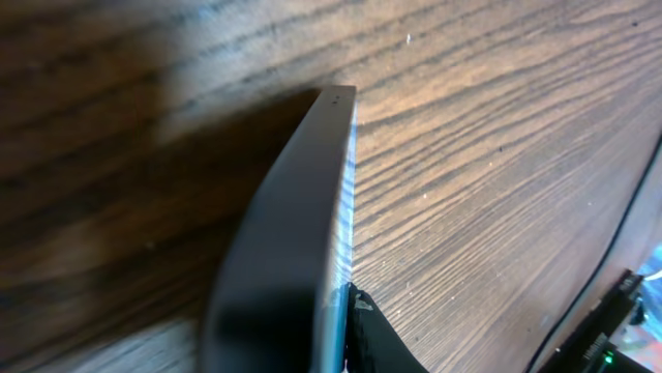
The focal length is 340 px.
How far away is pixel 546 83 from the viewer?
146 millimetres

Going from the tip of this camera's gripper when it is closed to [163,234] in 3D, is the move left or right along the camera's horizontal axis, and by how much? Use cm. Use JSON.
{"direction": "left", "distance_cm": 3.7}

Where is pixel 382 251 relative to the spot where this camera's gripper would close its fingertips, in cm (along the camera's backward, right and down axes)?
(-2.8, 1.9, -1.0)

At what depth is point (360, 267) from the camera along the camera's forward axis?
11.9cm

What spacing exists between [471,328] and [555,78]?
146 mm

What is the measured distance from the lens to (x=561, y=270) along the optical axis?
27.0 cm

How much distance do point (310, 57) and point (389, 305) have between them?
0.104 m

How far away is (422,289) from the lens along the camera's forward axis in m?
0.151

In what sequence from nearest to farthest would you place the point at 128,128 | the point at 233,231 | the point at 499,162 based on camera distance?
the point at 128,128 < the point at 233,231 < the point at 499,162

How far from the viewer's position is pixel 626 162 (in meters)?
0.264

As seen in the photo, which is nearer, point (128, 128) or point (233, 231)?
point (128, 128)

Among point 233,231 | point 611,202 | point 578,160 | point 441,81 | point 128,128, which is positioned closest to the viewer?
point 128,128

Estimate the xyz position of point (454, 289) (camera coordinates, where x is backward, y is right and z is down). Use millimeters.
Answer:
(-170, 62, 52)

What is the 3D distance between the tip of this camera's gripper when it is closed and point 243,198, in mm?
39

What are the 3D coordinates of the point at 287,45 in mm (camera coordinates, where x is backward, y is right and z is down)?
(-75, -10, -32)

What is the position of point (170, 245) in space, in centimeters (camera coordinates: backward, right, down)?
(-7.7, -3.7, 1.3)

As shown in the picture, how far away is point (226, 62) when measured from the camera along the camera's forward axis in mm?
69

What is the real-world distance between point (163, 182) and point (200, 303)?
3.5 centimetres

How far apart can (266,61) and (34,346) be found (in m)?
0.076

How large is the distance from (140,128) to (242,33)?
0.028m

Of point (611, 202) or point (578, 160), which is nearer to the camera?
point (578, 160)

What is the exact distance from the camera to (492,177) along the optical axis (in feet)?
0.492

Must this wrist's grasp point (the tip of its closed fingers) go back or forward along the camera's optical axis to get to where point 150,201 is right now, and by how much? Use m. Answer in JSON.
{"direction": "back", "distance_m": 0.025}

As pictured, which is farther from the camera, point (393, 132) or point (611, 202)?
point (611, 202)

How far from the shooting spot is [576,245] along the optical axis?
268 millimetres

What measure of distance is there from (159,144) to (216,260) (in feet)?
0.107

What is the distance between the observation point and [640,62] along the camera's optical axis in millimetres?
201
